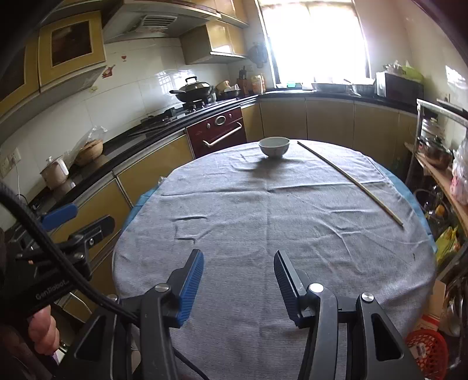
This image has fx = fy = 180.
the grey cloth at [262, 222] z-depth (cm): 39.0
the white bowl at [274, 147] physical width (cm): 10.4
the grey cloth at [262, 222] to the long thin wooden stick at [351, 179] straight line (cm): 30.6
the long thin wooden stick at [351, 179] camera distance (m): 0.446
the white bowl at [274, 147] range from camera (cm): 57.4
